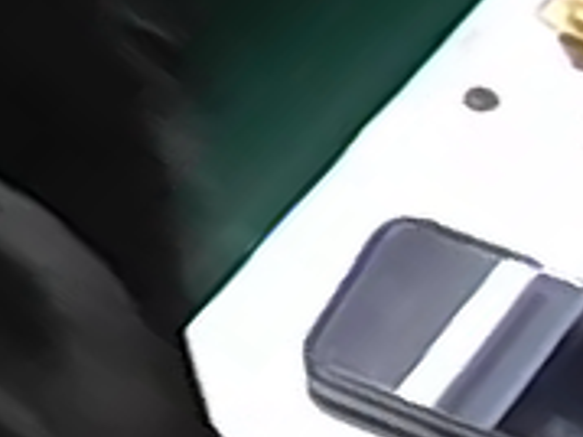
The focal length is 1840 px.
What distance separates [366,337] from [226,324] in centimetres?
7.6

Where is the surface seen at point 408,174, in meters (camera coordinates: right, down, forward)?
(0.046, -0.017, 0.722)

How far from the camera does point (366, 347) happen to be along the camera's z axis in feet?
2.11

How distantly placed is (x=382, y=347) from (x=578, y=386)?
2.76 inches

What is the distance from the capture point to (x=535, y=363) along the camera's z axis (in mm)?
632

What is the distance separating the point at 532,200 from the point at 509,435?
12.8cm

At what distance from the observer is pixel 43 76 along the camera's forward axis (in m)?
0.26

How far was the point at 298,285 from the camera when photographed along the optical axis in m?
0.70

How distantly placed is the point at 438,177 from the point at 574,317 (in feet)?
0.35

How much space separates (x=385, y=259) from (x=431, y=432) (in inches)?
2.72

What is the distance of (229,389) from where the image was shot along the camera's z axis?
0.70 m

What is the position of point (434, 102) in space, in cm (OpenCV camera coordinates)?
(5.7, -4.6, 73.7)

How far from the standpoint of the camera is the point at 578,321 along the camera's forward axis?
0.64 meters

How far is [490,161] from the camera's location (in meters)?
0.72

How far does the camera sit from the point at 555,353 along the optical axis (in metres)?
0.63

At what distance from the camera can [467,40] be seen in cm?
75.9

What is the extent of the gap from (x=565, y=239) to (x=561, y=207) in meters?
0.01

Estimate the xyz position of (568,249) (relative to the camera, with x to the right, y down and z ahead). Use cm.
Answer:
(10.2, 1.2, 68.7)
